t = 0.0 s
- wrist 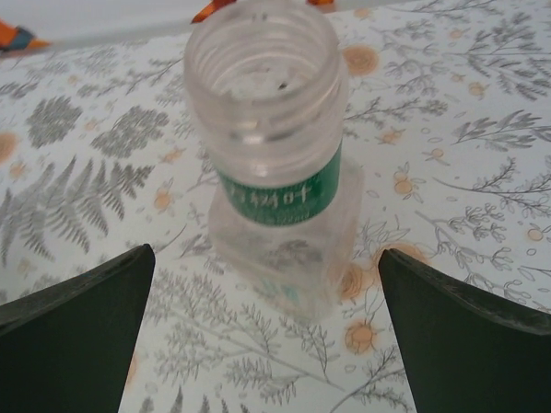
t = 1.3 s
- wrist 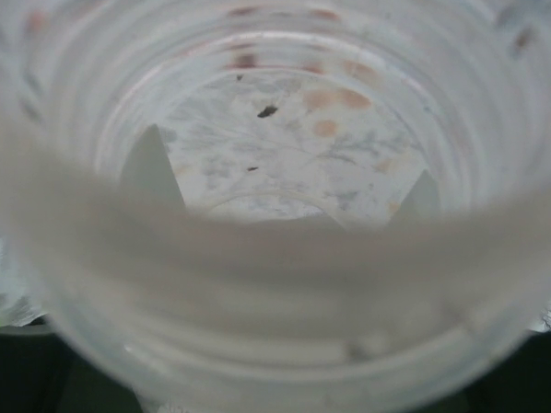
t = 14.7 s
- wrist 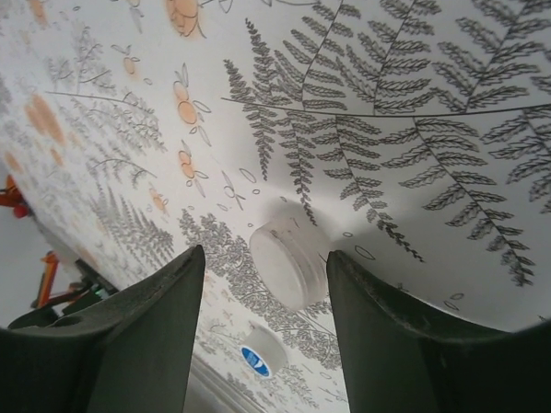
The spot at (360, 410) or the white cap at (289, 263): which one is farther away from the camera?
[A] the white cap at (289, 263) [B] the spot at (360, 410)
A
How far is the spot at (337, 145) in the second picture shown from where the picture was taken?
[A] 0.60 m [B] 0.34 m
B
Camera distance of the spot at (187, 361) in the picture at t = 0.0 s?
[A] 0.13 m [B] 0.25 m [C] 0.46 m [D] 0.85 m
B
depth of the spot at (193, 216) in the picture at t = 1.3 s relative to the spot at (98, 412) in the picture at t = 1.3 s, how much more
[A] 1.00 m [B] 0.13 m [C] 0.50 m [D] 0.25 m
D
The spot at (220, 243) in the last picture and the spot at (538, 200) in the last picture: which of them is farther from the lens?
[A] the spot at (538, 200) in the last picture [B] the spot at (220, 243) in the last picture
B
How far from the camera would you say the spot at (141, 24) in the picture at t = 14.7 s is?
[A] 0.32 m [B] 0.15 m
B
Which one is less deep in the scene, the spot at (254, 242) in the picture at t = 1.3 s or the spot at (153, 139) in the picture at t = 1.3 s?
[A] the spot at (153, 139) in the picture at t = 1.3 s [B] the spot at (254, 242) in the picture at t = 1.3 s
B
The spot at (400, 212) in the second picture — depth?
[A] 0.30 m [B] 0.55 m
A
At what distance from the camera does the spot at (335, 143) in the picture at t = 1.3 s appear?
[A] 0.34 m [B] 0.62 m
A
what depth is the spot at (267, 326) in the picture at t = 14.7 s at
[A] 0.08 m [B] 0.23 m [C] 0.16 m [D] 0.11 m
B
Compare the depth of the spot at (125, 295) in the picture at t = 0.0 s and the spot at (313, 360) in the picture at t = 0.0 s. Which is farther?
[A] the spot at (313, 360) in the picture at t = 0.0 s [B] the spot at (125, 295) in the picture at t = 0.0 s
A
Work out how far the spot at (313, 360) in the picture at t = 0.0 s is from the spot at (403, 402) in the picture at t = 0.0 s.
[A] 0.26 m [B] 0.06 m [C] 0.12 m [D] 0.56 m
B
